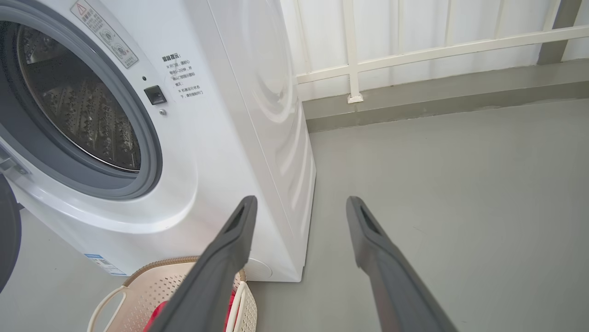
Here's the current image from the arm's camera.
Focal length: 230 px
Of the pair the point at (64, 225) and the point at (345, 137), the one farther out is the point at (345, 137).
Measured in 3D, the distance from the point at (222, 189) to the point at (194, 75) is 17.0 cm.
distance from the point at (239, 190) to the point at (43, 145) is roughly 42.3 cm
The point at (308, 186) is at a depth of 68.1 cm.
The range from the camera to the point at (239, 190) is 34.5 cm.
The point at (222, 189) is at a depth of 34.9 cm.
The point at (43, 145) has a depth from the camera of 41.9 cm.
Looking through the camera, the point at (194, 75) is about 24.7 cm away.
